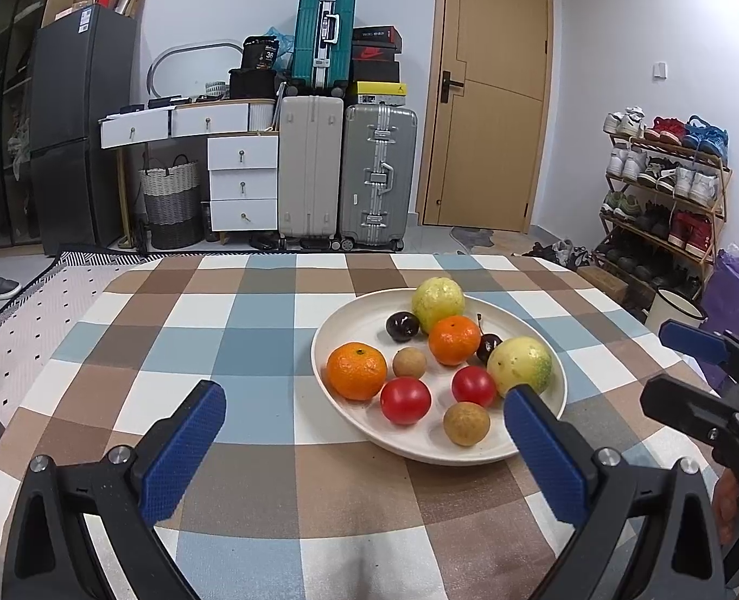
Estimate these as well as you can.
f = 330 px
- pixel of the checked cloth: (243,327)
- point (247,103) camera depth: 56.2 in.
